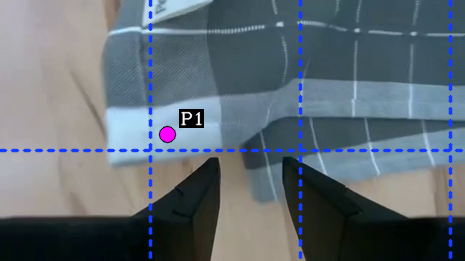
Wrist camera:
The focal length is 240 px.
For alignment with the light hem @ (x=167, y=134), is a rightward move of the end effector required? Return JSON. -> {"estimate": false}
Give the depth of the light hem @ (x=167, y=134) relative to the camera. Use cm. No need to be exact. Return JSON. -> {"estimate_cm": 10}
